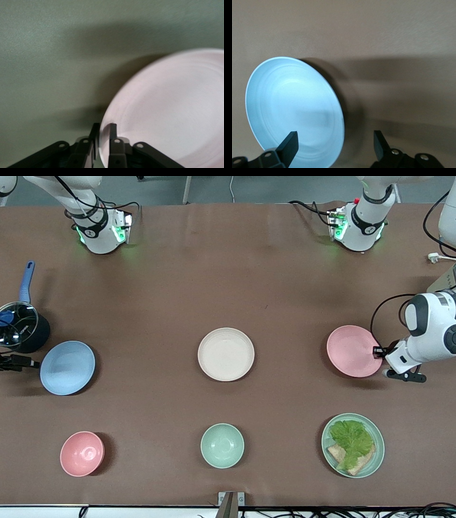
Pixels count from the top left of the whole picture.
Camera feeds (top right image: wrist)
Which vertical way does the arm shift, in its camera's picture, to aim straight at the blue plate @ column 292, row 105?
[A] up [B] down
[A]
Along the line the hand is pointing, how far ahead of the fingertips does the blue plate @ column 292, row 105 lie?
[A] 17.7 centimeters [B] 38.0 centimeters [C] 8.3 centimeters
[C]
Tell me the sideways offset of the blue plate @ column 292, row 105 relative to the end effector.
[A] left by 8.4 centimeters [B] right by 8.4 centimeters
[A]
